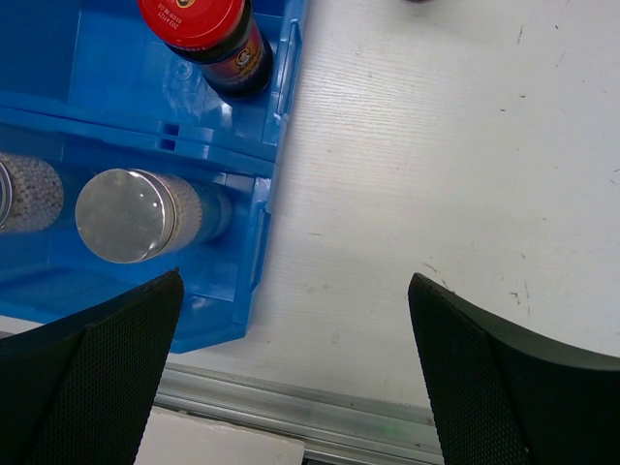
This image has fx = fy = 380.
The lateral offset of the red-lidded jar from the gripper fingertips is two inches left.
Counting only the direction the gripper points, the blue bin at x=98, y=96 is ahead of the jaw tips by ten inches.
The side-to-side move that centers the gripper on the blue bin is eight inches left.
From where the picture was taken, the red-lidded jar is about nine inches away.
